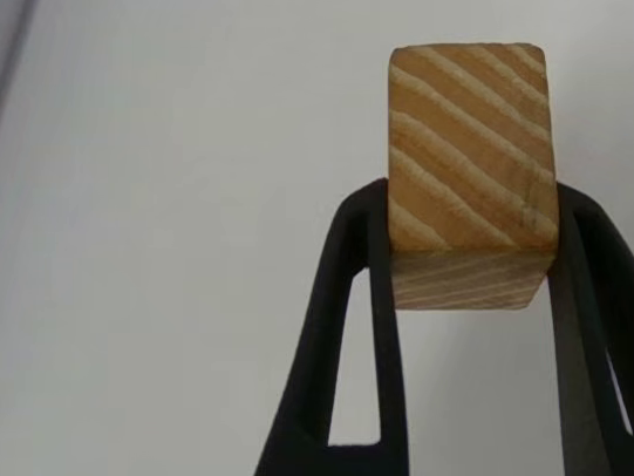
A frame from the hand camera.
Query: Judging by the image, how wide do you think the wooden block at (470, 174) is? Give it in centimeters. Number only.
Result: 2.5
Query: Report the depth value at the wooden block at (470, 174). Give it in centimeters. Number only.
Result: 11.3
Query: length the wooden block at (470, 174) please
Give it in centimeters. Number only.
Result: 4.5
